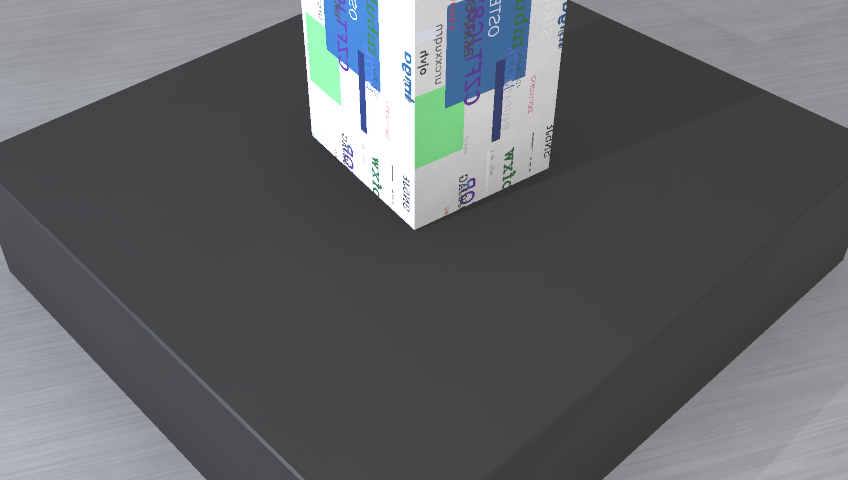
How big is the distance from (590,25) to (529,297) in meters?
0.18

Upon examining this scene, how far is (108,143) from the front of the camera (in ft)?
1.25

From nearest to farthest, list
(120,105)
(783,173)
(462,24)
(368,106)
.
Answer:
(462,24)
(368,106)
(783,173)
(120,105)

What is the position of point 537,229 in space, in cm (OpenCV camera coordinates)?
(3.9, -0.4, 34.6)

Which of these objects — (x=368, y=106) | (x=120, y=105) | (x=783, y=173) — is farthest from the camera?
(x=120, y=105)

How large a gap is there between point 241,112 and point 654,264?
171 millimetres

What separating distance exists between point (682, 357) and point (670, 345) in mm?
17

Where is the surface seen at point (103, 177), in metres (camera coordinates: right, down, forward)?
(-0.116, -0.023, 0.366)

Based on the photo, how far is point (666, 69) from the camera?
0.42 metres

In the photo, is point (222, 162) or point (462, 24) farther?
point (222, 162)

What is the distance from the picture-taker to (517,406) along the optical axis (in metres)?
0.29

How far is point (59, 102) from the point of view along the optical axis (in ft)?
1.67

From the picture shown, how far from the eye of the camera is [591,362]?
0.30 m

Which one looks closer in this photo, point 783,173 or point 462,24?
point 462,24

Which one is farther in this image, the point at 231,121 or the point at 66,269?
the point at 231,121

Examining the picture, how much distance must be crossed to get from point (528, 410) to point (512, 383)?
0.42 inches

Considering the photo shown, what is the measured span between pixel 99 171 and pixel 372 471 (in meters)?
0.17

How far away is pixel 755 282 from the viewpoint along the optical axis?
13.90 inches

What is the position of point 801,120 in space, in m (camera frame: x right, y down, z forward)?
(0.148, -0.047, 0.397)

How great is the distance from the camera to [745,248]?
340 millimetres

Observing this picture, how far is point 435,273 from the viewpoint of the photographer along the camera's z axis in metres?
0.33

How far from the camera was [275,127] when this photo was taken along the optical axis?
391mm

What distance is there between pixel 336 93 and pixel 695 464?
0.583 feet
